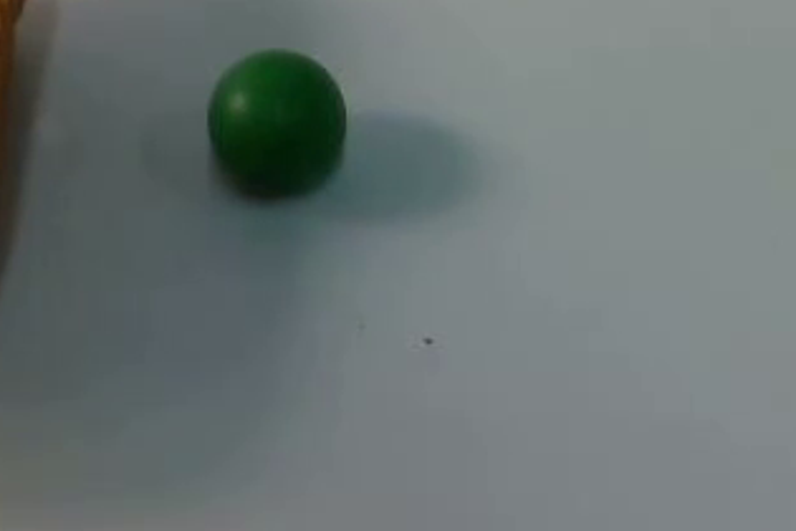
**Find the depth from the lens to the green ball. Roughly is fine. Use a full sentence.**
The distance from the camera to the green ball is 18 in.

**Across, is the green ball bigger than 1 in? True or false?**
True.

